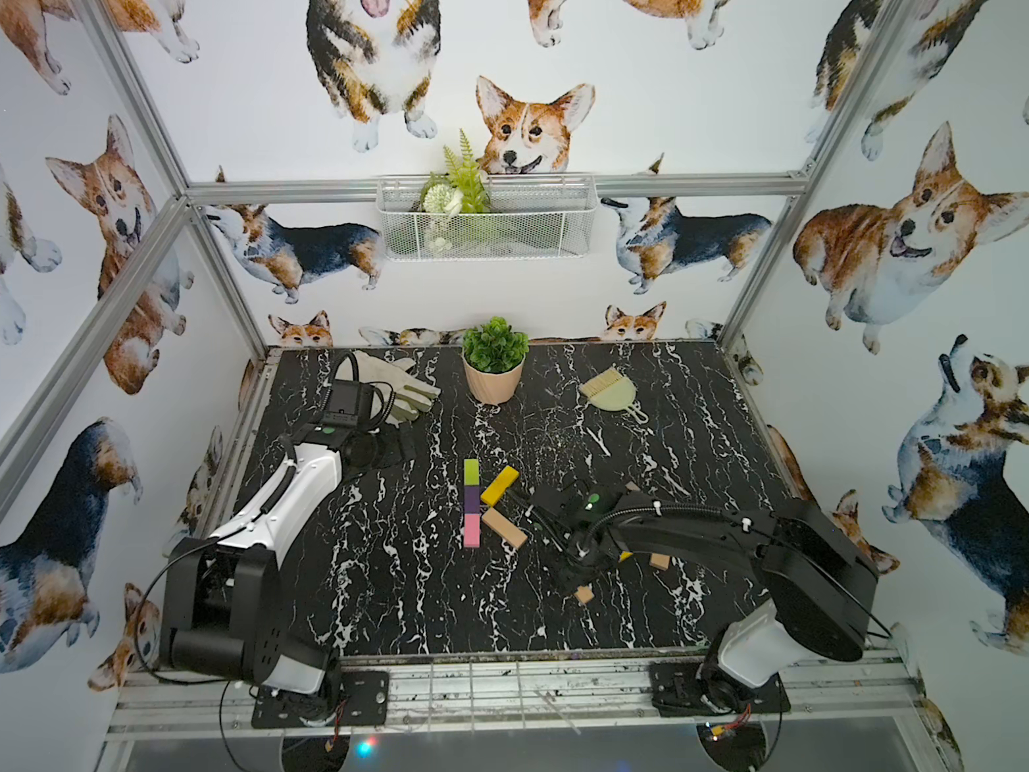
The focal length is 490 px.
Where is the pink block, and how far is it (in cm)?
(472, 522), 93.3 cm
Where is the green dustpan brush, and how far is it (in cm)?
(614, 391), 114.5 cm
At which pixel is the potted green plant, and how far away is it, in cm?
(494, 354), 103.6 cm
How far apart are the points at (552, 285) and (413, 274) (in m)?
0.324
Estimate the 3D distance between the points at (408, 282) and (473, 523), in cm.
56.4
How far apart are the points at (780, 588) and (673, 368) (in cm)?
81.3
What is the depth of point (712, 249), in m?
1.089
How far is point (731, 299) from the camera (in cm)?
119.1
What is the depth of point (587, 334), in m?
1.275
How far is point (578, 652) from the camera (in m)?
0.805
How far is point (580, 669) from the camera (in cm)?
78.7
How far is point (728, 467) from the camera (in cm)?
102.0
